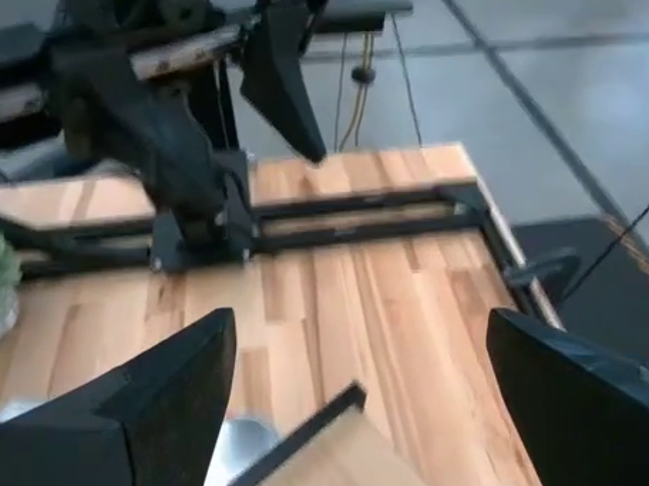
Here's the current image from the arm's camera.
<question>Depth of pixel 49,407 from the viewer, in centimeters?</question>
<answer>about 6.1 cm</answer>
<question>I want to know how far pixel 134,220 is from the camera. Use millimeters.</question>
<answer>about 611 mm</answer>
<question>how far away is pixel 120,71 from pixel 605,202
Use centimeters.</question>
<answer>about 209.1 cm</answer>
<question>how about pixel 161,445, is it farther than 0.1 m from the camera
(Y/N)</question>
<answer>N</answer>
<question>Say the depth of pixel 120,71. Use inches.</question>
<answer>about 7.3 in</answer>
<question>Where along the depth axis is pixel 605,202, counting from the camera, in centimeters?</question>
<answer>about 187.2 cm</answer>
